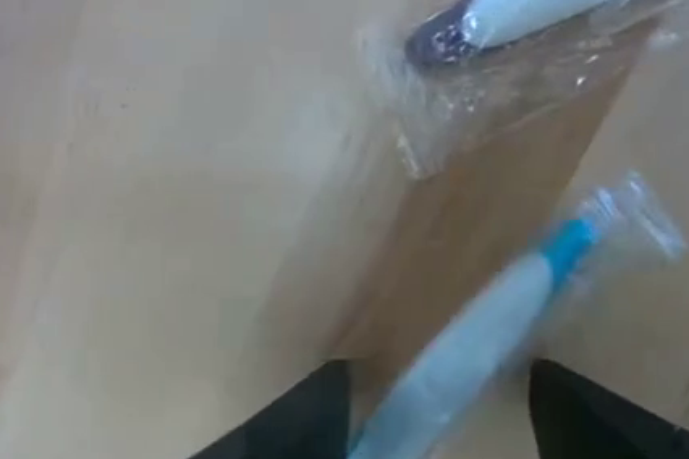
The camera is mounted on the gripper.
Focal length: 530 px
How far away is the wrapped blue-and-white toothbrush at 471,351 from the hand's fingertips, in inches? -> 0.4
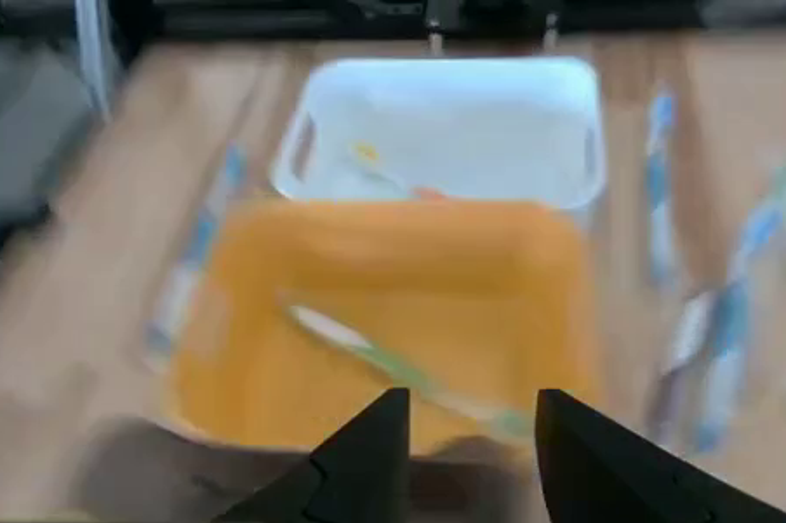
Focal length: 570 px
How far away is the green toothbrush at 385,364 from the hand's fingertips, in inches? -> 9.5
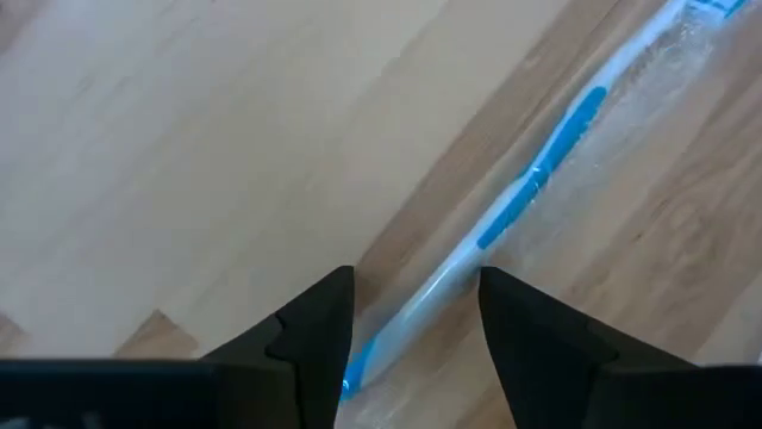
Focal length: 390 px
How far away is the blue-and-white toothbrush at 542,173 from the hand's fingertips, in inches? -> 1.9
